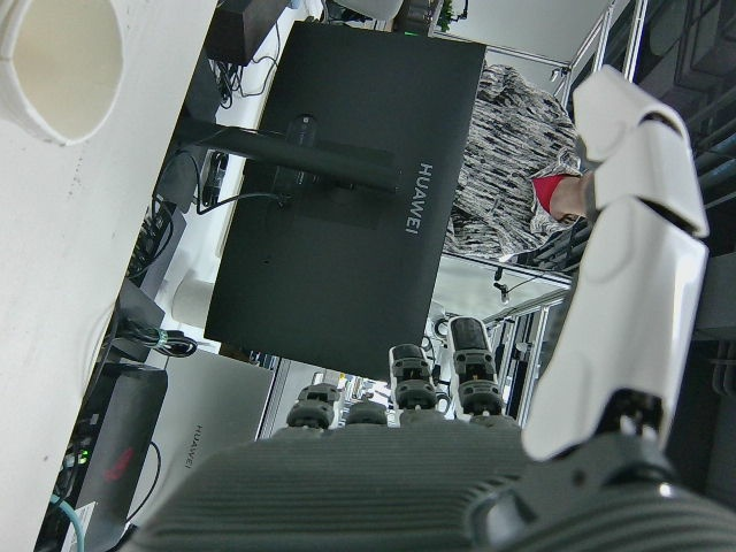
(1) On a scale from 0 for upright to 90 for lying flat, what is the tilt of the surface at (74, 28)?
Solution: Roughly 6 degrees
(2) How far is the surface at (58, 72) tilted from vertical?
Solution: Roughly 7 degrees
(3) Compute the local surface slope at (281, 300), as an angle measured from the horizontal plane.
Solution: Roughly 78 degrees
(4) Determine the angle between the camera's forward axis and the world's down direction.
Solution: Roughly 89 degrees
